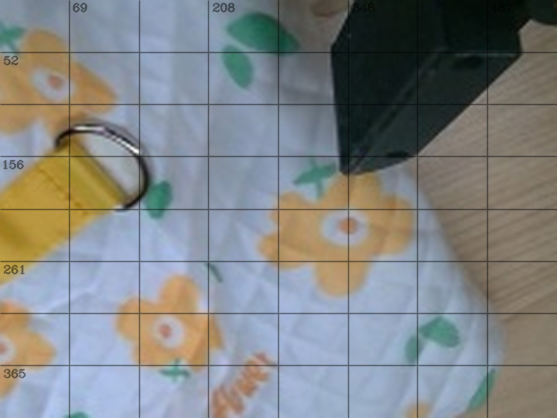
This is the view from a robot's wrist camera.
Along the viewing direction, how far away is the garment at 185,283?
15.2 centimetres

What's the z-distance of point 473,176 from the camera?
16.0 centimetres

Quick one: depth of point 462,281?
15.1 centimetres

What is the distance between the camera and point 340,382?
14.9 centimetres

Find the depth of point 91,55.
12.3 centimetres

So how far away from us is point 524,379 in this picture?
19.4 centimetres

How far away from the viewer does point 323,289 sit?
13.7 centimetres

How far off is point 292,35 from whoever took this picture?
11.7 centimetres

